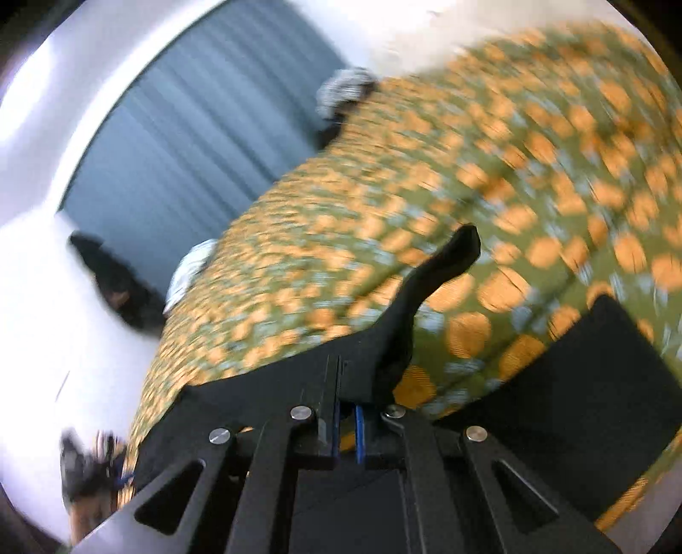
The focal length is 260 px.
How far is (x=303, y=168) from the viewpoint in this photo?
139.6cm

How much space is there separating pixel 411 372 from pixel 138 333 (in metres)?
2.997

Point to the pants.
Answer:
(400, 336)

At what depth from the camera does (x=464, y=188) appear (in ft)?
1.025

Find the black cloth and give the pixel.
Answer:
(597, 404)

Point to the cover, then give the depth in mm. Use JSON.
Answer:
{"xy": [469, 170], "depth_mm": 311}

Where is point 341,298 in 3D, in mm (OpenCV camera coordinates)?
(-5, 6, 384)

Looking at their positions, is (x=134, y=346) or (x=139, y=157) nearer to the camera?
(x=139, y=157)

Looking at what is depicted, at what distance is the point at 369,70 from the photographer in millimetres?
1511

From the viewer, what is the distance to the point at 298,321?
409 mm

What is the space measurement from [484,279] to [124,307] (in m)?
2.856

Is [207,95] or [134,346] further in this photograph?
[134,346]

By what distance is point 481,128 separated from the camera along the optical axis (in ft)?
1.200

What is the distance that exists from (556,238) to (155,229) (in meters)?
2.883

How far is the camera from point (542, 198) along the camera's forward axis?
0.231m

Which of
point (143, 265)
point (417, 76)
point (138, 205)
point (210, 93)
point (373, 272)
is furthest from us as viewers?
point (143, 265)

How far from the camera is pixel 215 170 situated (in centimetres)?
197.6

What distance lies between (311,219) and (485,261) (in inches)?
22.47

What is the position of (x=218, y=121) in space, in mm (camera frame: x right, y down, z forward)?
(-1099, -1503, 1728)

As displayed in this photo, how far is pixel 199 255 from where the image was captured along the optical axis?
135.6 centimetres
